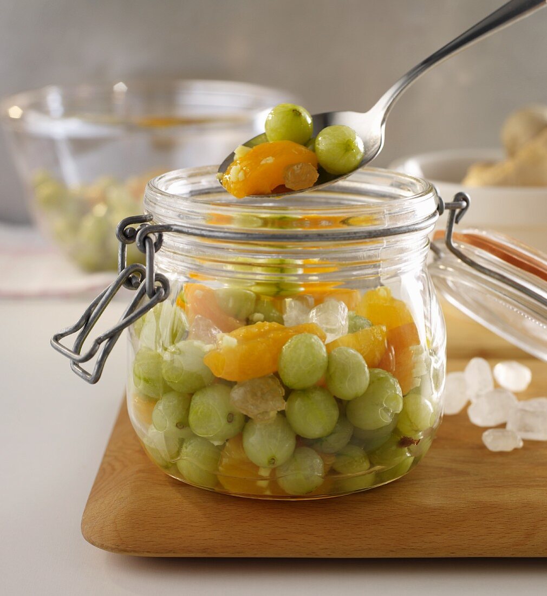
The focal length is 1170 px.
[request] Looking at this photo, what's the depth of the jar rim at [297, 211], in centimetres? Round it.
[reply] 37 cm
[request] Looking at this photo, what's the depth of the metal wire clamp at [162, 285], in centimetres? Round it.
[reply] 38 cm
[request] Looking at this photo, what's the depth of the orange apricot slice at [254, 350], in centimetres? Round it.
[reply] 36 cm
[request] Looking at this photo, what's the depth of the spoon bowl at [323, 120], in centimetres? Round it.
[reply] 46 cm
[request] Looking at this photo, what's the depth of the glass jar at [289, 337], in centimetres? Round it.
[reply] 36 cm
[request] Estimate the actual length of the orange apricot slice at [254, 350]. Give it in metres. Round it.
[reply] 0.04 m
